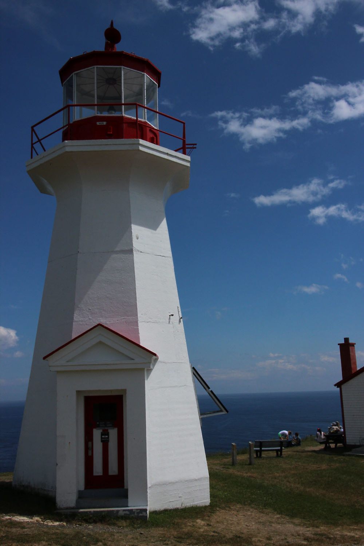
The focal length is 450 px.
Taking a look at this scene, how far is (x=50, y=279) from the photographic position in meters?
10.7

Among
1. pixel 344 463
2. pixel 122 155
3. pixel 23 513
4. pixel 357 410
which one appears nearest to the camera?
pixel 23 513

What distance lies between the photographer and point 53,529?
7465 mm

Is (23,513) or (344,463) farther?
(344,463)

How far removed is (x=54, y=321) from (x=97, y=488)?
3.64m

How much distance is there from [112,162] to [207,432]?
59.1 metres

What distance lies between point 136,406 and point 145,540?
2.26 m

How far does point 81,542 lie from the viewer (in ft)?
22.6

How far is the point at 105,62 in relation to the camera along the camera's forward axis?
10.6 m

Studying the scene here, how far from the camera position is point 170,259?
11.0 m

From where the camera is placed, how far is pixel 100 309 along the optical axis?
976cm

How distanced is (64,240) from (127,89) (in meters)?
4.20

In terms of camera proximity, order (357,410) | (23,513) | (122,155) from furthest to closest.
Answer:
(357,410) > (122,155) > (23,513)

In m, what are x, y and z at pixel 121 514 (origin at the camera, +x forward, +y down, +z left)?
(8.19, 4.40, 1.10)

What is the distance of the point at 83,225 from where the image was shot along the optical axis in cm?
1027

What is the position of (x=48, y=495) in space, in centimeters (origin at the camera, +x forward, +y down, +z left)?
(917, 455, 272)

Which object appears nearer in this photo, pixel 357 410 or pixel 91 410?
pixel 91 410

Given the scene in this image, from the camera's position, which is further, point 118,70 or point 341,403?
point 341,403

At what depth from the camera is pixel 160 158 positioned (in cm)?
1042

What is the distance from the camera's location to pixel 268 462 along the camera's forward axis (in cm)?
1562

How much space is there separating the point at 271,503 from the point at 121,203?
24.5 ft

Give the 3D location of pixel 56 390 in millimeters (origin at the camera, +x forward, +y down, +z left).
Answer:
(9234, 2407, 2579)

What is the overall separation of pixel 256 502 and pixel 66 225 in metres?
7.63
